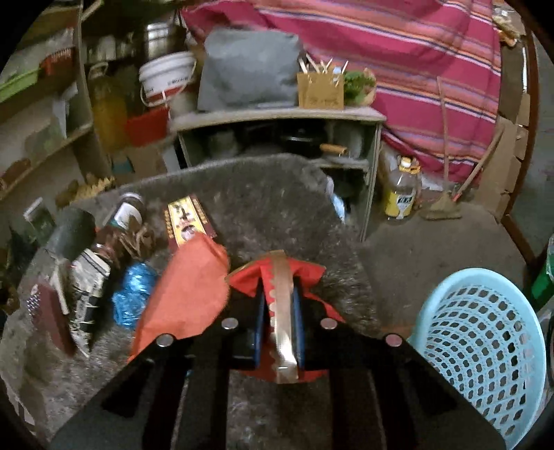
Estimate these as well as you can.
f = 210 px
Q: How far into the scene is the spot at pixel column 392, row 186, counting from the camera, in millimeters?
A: 901
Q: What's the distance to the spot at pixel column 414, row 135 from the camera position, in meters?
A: 0.911
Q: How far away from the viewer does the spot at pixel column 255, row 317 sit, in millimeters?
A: 81
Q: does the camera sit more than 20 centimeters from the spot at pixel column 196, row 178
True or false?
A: true
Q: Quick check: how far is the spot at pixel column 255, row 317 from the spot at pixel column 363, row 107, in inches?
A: 33.5
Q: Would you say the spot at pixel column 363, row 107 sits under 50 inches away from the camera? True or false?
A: true
